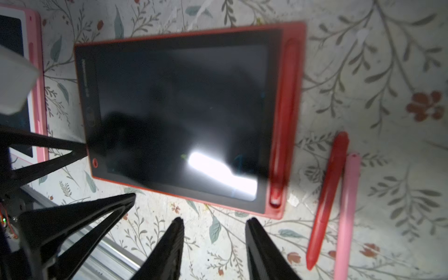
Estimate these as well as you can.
Please say if the red stylus is on the left or right of the tool.
A) right
B) left
Answer: A
camera to the red stylus distance pls
A) 170 millimeters
B) 115 millimeters
Answer: B
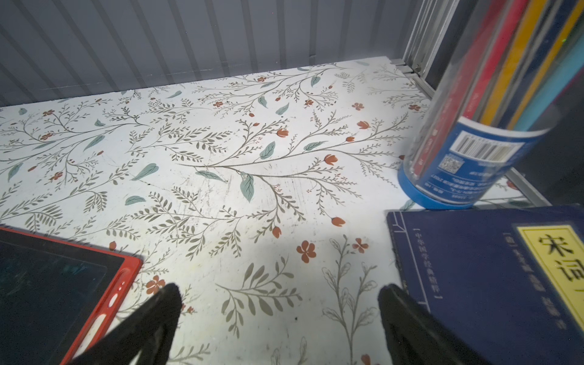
Please say if the blue book at pixel (491, 269) is on the left or right of the tool.
A) right
B) left
Answer: A
camera to the blue book at pixel (491, 269) distance pls
A) 65 millimeters
B) 96 millimeters
C) 142 millimeters
D) 44 millimeters
Answer: C
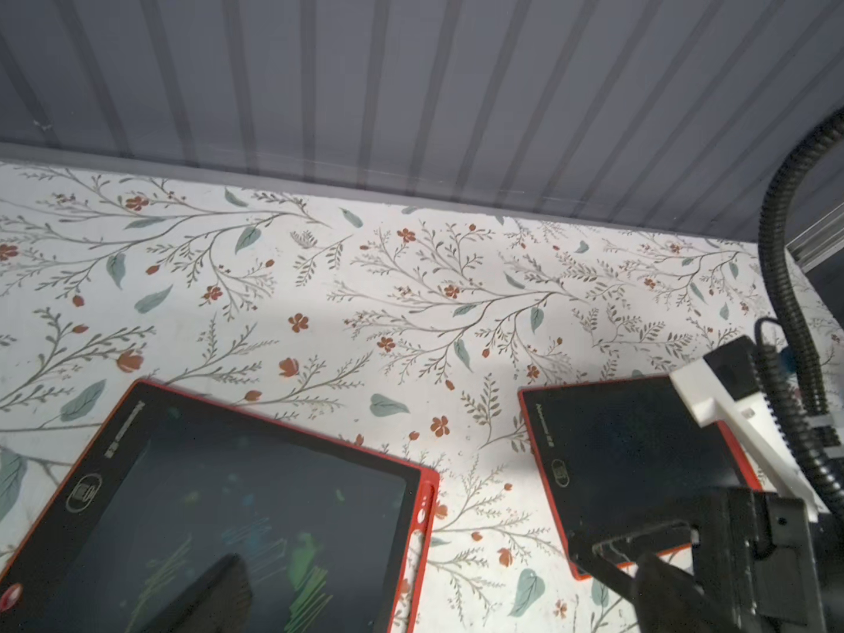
Please say if the writing tablet at pixel (194, 481) is on the left or right of the tool.
A) right
B) left
Answer: B
camera to the writing tablet at pixel (194, 481) distance pls
A) 250 millimeters
B) 115 millimeters
Answer: A
